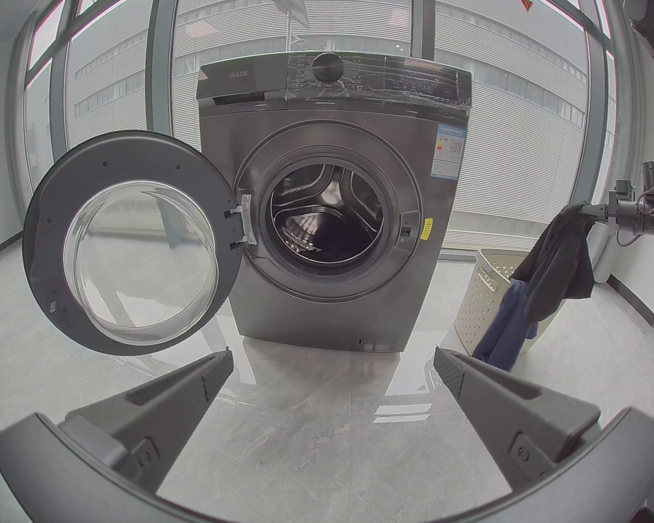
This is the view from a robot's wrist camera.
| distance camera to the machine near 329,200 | 27.2 inches |
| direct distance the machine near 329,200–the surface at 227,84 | 17.7 inches |
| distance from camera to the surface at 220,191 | 15.6 inches |
